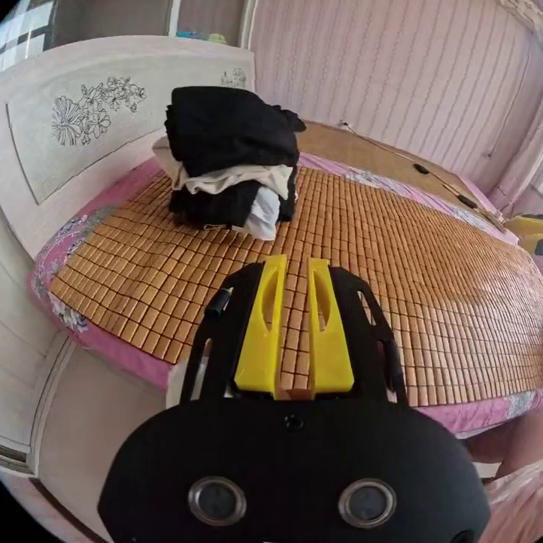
(1) Which of these is closer to the viewer: the spot at pixel x=465, y=148 or the spot at pixel x=316, y=193?
A) the spot at pixel x=465, y=148
B) the spot at pixel x=316, y=193
Solution: B
(2) Distance of the spot at pixel x=317, y=129 from the lens?
A) 1228 mm
B) 2088 mm
Solution: A
(3) By what amount is the spot at pixel x=441, y=185 deeper than the spot at pixel x=198, y=150?
A) 644 mm
B) 70 mm
C) 147 mm
D) 308 mm
Solution: A
(4) What distance is there between the spot at pixel x=441, y=185 and the spot at pixel x=317, y=129?
A) 2960 mm
B) 1357 mm
C) 919 mm
D) 2004 mm
Solution: C
(5) What is the distance between the camera and the spot at pixel x=411, y=80?
A) 473 mm
B) 909 mm
Solution: B
(6) How far is the spot at pixel x=341, y=380 from where the picture was taken?
A) 32 mm
B) 17 mm
C) 118 mm
D) 62 mm
Solution: D
(7) Can you estimate how far the spot at pixel x=411, y=80 is from the spot at pixel x=316, y=193?
A) 553 mm
B) 1455 mm
C) 897 mm
Solution: B
